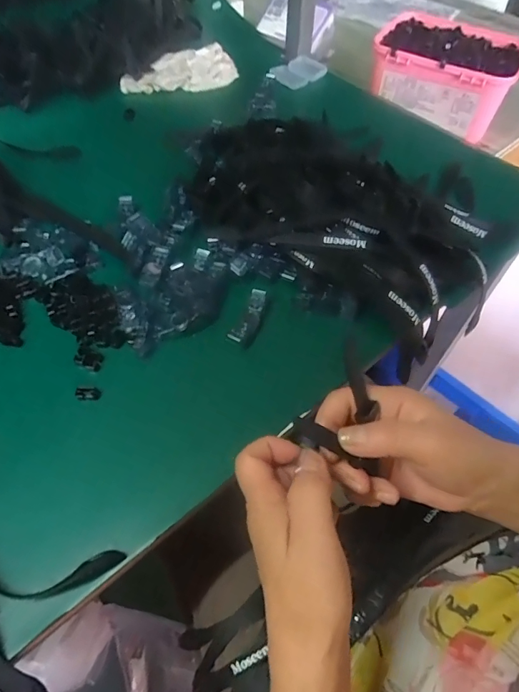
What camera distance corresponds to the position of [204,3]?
2.774 ft

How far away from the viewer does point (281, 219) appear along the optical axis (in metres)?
0.429

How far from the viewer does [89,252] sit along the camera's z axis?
0.444 m

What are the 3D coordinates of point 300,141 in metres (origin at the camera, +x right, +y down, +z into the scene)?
(0.047, -0.229, 0.498)

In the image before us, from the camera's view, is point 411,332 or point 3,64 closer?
point 411,332

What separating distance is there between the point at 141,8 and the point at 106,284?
0.530m

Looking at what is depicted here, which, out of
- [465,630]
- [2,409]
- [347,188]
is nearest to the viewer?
[465,630]

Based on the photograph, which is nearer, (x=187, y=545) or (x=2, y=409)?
(x=2, y=409)

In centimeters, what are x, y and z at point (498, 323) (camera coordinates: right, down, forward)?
(56.7, -5.1, 101.2)

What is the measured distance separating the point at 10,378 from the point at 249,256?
9.36 inches

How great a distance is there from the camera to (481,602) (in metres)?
0.300

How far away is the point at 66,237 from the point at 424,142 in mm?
451

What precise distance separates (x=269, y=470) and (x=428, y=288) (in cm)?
24.3

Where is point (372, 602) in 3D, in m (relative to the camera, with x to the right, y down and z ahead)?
(0.098, 0.224, 0.357)

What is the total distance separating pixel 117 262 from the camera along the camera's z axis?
441mm

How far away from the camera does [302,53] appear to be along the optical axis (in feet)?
2.323

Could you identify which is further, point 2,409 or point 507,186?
point 507,186

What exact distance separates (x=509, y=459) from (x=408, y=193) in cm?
28.1

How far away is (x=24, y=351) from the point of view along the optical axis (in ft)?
1.228

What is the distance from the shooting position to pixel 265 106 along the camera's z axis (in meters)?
0.628

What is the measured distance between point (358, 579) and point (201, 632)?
15.5 centimetres

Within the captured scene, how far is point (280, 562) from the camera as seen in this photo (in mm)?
209

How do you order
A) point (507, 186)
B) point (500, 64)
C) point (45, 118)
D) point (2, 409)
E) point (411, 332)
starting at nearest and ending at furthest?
point (2, 409) → point (411, 332) → point (507, 186) → point (45, 118) → point (500, 64)
